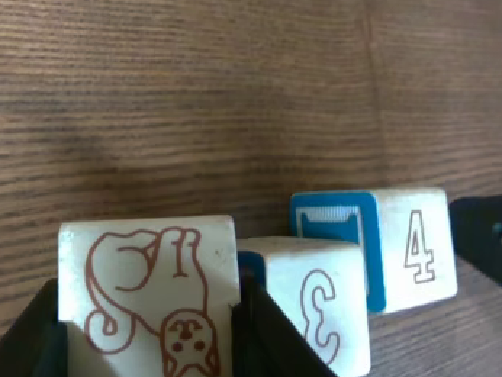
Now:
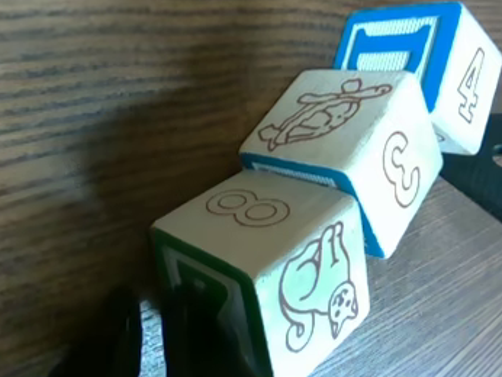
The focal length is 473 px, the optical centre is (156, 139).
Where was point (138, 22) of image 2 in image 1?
[108, 179]
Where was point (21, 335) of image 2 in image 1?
out of view
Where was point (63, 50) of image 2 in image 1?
[41, 206]
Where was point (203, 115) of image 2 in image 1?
hidden
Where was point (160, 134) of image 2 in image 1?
hidden
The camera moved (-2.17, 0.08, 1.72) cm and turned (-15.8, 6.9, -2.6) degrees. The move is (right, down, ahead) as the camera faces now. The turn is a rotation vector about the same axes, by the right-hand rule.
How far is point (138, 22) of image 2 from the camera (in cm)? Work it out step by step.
In image 1: (108, 179)
Lens distortion: small
With the camera's turn undone = (108, 179) rotated by (15.8, -6.9, 2.6) degrees = (49, 43)
Disparity in x = 49 - 138 = -89 px
Pixels from centre = 49 - 156 = -107 px
Depth = (focal length * move right - pixels from centre * move ahead) / disparity = (473 * (-2.17) - (-107) * 1.72) / (-89) = (-1026.41 - (-184.04)) / (-89) = -842.37 / (-89) = 9.5 cm
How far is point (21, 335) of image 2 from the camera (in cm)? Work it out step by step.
In image 1: out of view, so can't triangulate
Depth ~ 8.7 cm
